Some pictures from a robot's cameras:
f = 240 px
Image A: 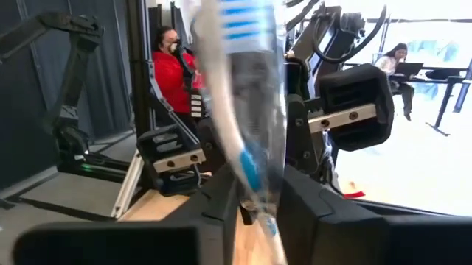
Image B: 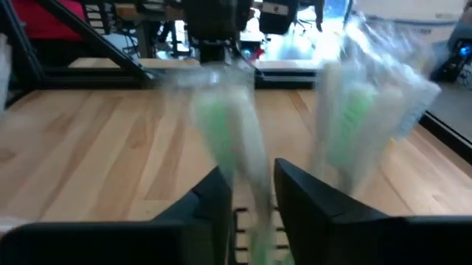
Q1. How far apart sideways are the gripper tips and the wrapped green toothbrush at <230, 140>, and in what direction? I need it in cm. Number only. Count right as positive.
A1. -1.2

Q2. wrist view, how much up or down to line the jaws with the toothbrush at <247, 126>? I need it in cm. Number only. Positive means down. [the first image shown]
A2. -2.6

